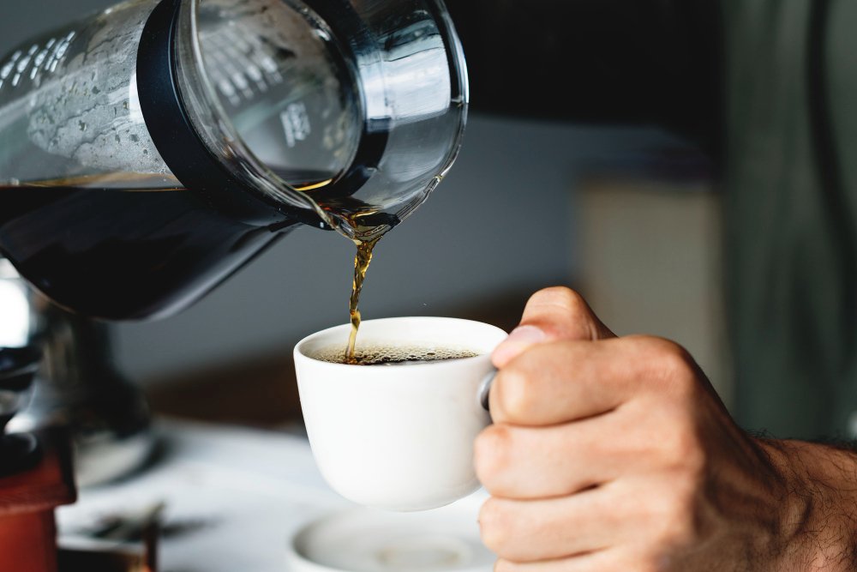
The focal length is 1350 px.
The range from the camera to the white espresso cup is 16.0 in.
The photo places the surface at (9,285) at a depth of 23.3 in.
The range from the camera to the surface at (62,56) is 19.3 in.
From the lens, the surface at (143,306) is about 20.1 in away.
